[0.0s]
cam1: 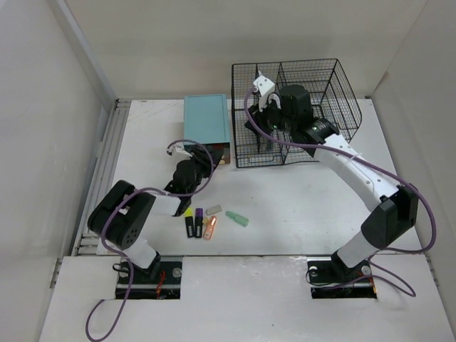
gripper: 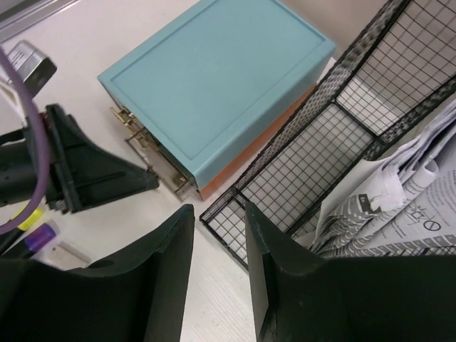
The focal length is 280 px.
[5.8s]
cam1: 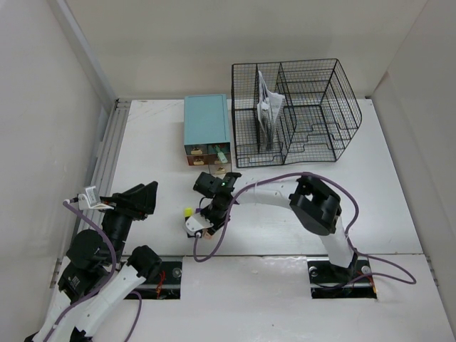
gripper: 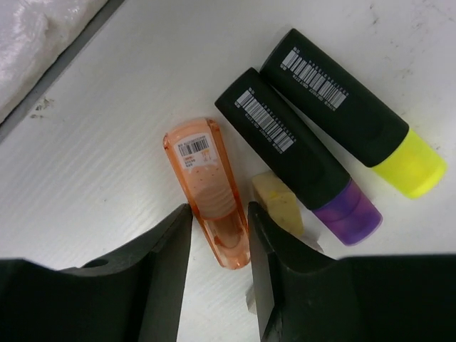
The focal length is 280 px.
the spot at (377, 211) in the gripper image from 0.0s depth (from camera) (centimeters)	18.9
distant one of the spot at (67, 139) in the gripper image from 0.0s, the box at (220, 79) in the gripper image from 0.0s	box at (220, 79) in the gripper image from 0.0s
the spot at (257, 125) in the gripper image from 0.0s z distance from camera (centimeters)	31.4
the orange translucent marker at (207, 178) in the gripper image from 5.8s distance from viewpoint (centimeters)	13.2
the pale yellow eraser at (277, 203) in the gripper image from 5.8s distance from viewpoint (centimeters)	12.0
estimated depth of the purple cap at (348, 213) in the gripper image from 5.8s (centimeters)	14.3
